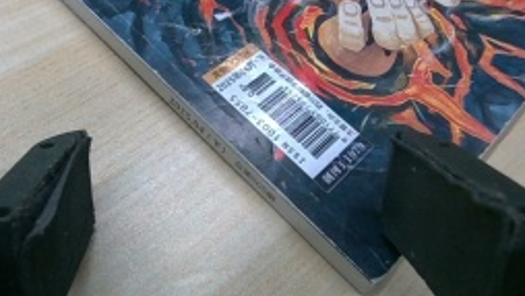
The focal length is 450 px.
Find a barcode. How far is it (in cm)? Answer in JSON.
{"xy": [298, 121], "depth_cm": 11.7}
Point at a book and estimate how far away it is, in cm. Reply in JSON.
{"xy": [331, 11], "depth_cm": 13.9}
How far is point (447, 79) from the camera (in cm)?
13.0
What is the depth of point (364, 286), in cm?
10.0
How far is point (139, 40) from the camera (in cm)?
12.5
